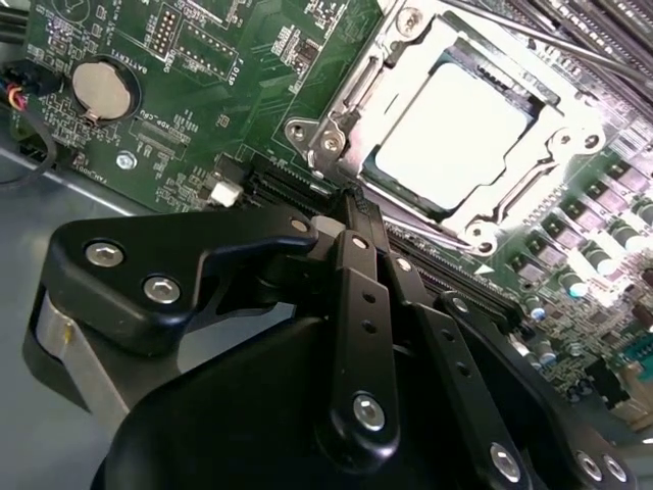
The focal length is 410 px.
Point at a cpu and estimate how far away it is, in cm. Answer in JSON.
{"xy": [454, 134], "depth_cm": 14.4}
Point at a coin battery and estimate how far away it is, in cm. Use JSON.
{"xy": [103, 89], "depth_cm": 14.2}
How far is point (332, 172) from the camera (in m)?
0.158
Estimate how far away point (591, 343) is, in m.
0.207
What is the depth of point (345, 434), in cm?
6.0
